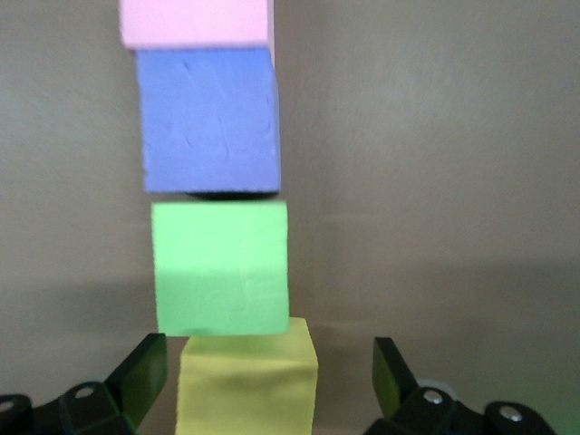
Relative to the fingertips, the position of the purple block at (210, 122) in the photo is higher.
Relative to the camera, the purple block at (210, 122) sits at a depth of 14.2 centimetres.
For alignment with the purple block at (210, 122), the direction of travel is left.
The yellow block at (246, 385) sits 14.9 centimetres from the camera.
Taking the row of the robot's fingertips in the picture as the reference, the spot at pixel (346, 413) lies below it.
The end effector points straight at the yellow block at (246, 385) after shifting 0.9 centimetres to the left and 0.7 centimetres down.
